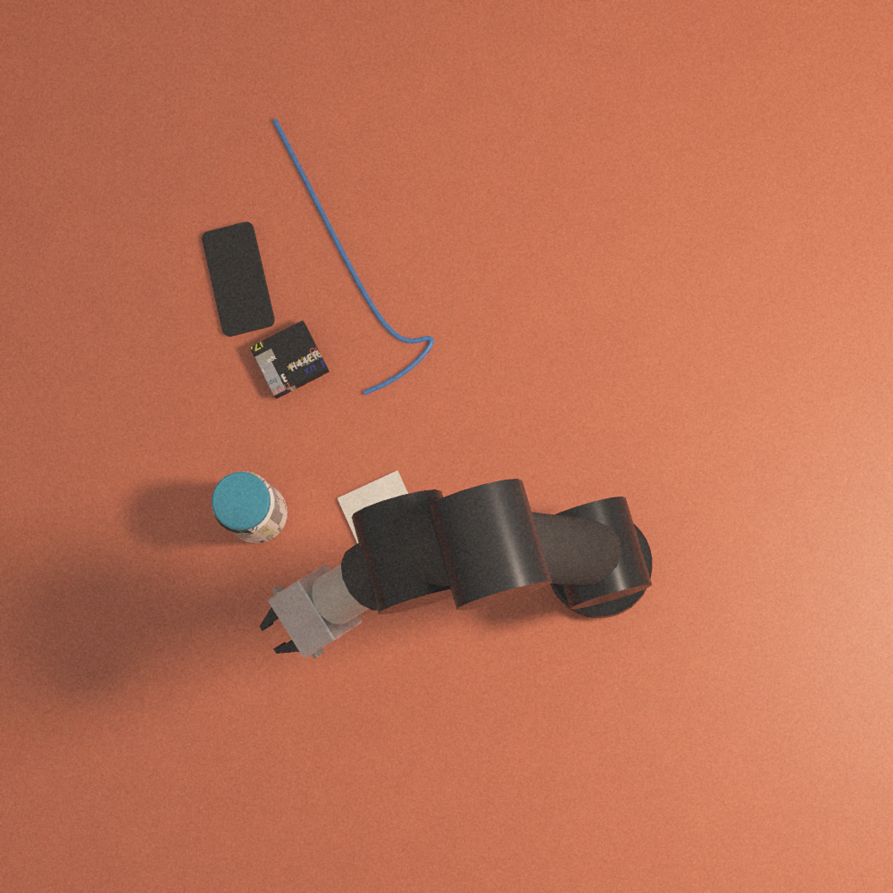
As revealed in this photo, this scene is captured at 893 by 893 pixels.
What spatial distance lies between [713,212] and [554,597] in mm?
532

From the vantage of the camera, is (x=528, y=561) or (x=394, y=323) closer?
(x=528, y=561)

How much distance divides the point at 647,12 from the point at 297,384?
66.5 centimetres

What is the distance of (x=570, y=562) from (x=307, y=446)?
1.771 feet

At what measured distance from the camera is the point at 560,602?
2.674 m

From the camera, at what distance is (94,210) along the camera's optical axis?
9.198 ft

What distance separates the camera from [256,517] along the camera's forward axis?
2.590m

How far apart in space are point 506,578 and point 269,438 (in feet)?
2.291

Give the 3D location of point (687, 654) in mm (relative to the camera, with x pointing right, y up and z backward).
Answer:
(298, -257, -2652)

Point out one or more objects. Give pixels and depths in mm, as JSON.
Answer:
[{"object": "phone", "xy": [237, 279], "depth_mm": 2765}, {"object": "jar", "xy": [249, 506], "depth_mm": 2593}]

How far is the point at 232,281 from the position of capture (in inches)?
108.85

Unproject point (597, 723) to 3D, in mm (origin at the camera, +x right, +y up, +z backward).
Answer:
(187, -342, -2647)

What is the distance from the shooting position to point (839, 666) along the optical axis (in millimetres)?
2634

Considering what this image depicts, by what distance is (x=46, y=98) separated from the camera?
283.3 cm

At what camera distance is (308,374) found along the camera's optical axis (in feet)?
8.925

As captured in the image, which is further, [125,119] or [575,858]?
[125,119]

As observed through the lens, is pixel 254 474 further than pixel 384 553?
Yes

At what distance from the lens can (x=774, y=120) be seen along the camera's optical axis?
2.748 metres
